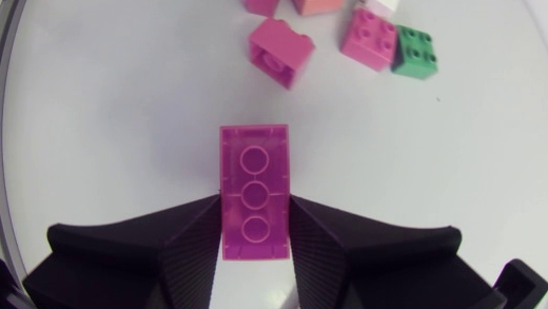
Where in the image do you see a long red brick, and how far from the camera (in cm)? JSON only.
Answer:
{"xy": [254, 188], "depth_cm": 10.8}

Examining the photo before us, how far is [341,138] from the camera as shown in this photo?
0.144m

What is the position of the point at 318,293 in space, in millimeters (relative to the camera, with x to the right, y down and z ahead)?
(15, 44, 66)

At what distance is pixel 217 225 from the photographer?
0.323ft

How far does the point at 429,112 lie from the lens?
0.493 ft

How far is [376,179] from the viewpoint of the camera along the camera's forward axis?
0.472ft

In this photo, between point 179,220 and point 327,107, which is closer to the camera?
point 179,220

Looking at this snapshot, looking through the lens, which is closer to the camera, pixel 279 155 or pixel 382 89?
pixel 279 155

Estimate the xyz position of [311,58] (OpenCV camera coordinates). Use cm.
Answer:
(2.5, -6.2, 14.7)

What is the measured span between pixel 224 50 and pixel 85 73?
0.374ft

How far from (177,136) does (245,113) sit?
0.144 ft

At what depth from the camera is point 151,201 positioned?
0.134 m

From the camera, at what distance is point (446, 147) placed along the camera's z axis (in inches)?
5.88

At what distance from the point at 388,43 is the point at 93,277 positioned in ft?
0.576

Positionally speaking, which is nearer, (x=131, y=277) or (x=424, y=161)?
(x=131, y=277)

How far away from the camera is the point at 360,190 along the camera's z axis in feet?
0.468

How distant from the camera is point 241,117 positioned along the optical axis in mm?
141

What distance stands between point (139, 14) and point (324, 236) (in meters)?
0.192
